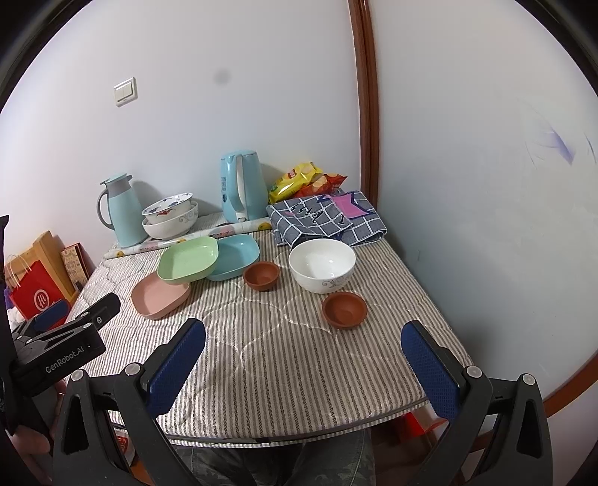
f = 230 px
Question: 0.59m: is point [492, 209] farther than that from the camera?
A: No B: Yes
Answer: A

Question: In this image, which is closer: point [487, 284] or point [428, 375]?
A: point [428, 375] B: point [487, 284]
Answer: A

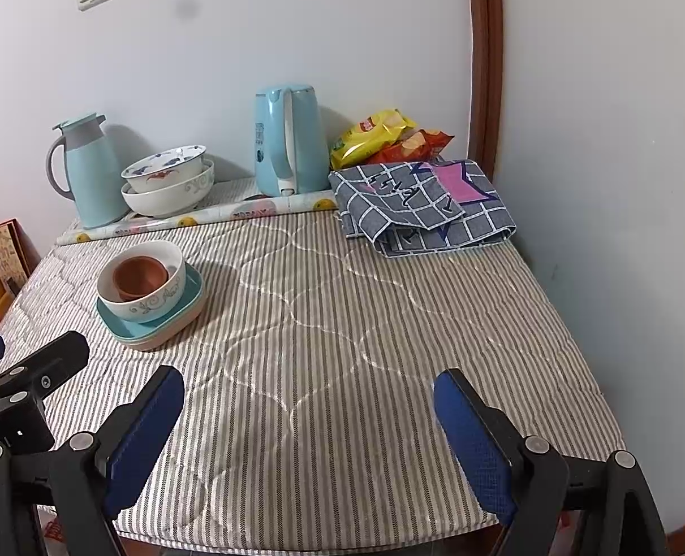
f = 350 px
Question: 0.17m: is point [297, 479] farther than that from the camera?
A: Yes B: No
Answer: A

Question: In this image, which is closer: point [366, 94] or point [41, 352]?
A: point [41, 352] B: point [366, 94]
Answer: A

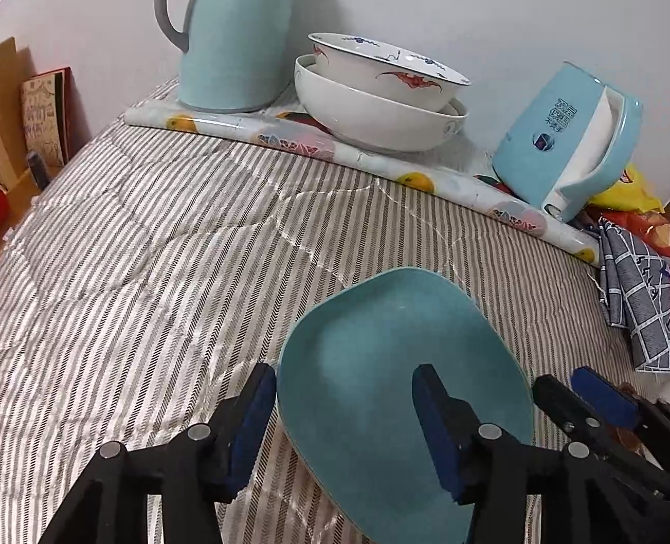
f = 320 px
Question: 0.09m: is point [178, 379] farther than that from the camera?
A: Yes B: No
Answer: A

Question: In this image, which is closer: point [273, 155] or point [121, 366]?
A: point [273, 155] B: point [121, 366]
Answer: B

